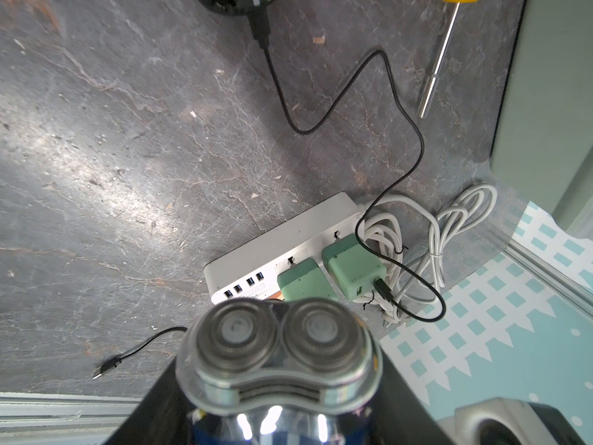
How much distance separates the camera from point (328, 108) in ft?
0.617

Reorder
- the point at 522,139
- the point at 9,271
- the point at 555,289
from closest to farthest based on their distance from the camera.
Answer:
the point at 9,271, the point at 522,139, the point at 555,289

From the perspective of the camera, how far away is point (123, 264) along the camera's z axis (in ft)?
0.604

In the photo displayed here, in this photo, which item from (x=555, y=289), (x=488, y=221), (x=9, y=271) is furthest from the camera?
(x=555, y=289)

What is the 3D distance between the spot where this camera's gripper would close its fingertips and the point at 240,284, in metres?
0.129

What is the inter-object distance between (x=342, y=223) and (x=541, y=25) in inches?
8.37

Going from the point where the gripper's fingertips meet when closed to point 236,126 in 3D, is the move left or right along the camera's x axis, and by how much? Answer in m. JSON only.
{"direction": "left", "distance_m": 0.034}

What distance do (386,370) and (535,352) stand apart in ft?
2.663

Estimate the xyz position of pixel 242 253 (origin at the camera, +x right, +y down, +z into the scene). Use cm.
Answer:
(-5.0, 2.6, 22.8)

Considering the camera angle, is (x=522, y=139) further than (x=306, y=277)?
Yes

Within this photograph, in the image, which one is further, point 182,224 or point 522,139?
point 522,139

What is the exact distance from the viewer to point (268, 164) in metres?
0.193

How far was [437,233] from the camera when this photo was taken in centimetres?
39.0

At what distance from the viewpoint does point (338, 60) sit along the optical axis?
169 millimetres

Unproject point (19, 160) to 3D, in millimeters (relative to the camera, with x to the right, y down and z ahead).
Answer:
(-145, -30, 119)

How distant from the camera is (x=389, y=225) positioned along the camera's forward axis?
0.332 m

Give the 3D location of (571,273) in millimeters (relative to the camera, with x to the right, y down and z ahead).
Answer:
(657, 114, 648)

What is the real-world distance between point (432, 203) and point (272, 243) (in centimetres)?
25.2

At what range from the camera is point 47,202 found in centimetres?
13.6

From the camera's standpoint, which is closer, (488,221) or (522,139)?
(522,139)

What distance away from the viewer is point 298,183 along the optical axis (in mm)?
219

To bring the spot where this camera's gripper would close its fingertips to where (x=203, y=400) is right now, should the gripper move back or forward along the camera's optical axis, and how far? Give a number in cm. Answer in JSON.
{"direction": "back", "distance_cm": 3.9}

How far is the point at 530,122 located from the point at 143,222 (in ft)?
1.201

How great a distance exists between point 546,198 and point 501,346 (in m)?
0.534

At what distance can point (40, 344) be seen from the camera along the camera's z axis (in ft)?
0.630

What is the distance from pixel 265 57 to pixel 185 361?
5.98 inches

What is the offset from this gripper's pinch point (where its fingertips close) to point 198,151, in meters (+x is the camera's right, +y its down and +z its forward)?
(-0.059, -0.092, 0.064)
